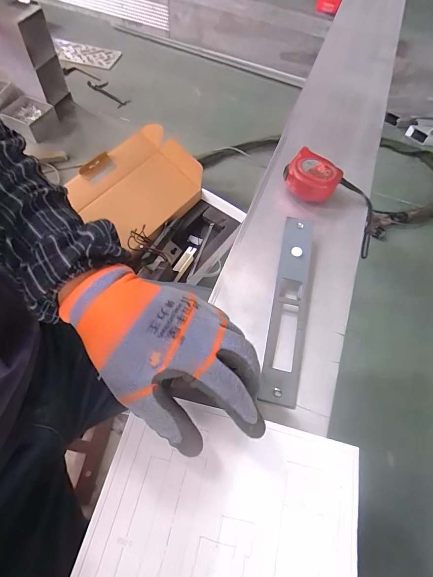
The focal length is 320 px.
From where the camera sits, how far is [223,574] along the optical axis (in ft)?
0.77

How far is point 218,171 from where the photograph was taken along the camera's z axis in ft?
4.21

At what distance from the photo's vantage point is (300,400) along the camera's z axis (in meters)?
0.31

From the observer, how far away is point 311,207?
42.9 centimetres

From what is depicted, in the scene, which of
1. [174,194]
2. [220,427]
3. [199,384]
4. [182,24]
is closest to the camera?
[199,384]

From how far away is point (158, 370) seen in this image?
229mm

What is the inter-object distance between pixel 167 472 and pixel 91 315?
0.14 m

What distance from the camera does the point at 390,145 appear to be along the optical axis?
1.37m

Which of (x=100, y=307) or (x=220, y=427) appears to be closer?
(x=100, y=307)

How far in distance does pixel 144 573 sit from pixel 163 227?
0.92m

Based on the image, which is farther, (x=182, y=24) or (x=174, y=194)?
(x=174, y=194)

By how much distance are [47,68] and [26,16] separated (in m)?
0.15

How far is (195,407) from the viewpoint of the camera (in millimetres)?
288

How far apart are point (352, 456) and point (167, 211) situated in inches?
38.61

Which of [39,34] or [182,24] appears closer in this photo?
[182,24]

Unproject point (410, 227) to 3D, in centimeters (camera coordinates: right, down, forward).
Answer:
(69.4, -22.0, 115.6)

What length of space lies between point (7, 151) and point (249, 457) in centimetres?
33.7

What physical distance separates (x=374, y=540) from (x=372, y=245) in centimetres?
85.4

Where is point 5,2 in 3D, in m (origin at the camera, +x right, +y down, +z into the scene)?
(-0.704, -0.954, 1.076)

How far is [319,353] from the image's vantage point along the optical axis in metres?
0.34

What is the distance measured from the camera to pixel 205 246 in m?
1.08

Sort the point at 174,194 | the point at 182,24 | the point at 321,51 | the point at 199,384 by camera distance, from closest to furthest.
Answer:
the point at 199,384 → the point at 321,51 → the point at 182,24 → the point at 174,194

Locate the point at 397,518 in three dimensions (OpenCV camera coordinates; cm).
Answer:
(42.1, 53.5, 75.2)
